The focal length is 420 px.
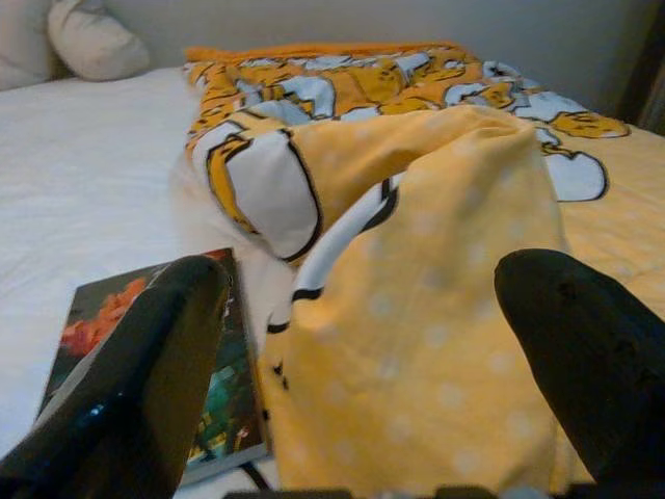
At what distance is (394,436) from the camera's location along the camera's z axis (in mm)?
181

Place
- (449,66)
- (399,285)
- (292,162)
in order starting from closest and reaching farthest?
1. (399,285)
2. (292,162)
3. (449,66)

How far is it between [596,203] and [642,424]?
1.452 ft

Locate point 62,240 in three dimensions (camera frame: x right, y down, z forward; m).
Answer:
(-0.287, -0.007, 0.453)

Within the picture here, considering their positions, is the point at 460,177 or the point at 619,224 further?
the point at 619,224

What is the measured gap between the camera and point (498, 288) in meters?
0.105

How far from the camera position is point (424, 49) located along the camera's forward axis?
1200mm

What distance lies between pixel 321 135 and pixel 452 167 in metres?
0.102

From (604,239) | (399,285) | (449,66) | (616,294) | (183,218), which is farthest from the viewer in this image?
(449,66)

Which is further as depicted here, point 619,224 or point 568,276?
point 619,224

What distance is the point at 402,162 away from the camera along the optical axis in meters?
0.240

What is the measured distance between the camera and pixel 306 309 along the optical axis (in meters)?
0.202

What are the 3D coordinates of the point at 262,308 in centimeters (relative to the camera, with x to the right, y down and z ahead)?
(-5.4, 4.8, 33.5)

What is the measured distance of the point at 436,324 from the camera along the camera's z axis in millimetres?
196

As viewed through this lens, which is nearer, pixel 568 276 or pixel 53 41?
pixel 568 276

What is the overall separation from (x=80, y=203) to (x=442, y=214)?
488mm

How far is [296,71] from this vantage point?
101.2 centimetres

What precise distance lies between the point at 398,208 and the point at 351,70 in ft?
2.254

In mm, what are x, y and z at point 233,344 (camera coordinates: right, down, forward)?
(-68, 68, 294)

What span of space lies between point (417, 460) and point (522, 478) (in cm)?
4.4

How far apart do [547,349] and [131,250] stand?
42.2cm

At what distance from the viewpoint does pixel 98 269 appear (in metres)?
0.403

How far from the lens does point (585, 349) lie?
74mm
